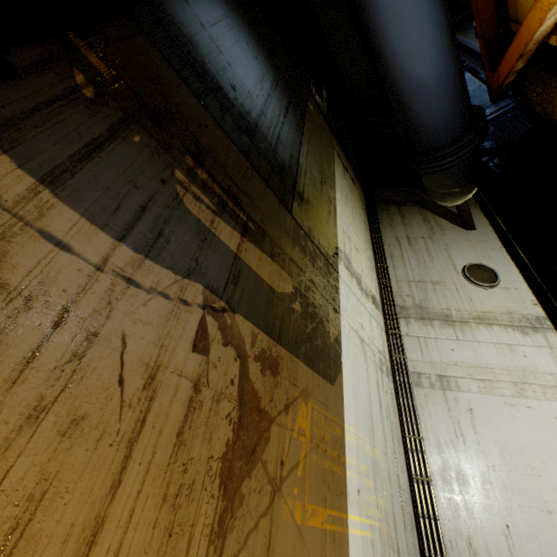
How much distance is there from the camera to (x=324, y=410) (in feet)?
9.83

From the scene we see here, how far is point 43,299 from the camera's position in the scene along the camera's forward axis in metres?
1.33

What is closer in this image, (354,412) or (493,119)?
(493,119)

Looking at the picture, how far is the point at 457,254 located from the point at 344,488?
6.86 metres

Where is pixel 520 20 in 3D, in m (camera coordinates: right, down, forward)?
(1.53, -1.63, 1.76)

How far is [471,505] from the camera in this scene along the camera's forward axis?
4051 mm

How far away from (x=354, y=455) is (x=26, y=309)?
3.37m

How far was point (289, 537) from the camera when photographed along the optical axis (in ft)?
6.70

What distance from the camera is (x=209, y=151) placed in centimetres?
288

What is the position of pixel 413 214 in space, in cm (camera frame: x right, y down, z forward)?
(426, -201, 877)

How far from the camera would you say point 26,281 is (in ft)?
4.27

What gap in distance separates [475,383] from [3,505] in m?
6.39

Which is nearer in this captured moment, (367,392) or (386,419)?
(367,392)

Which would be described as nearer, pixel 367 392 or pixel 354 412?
pixel 354 412

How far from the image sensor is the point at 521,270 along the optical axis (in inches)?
86.4

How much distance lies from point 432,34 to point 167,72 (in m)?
2.35

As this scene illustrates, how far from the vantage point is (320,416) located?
2.90 meters

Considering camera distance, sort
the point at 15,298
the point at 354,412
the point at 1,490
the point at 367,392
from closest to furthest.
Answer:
the point at 1,490 < the point at 15,298 < the point at 354,412 < the point at 367,392

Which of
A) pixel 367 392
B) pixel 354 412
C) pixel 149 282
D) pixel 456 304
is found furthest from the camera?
pixel 456 304

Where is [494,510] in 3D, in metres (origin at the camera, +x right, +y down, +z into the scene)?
(3.11, 3.33, 4.00)

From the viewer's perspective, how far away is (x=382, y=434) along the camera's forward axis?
4031mm

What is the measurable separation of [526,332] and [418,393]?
9.73 feet

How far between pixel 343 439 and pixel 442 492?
96.6 inches
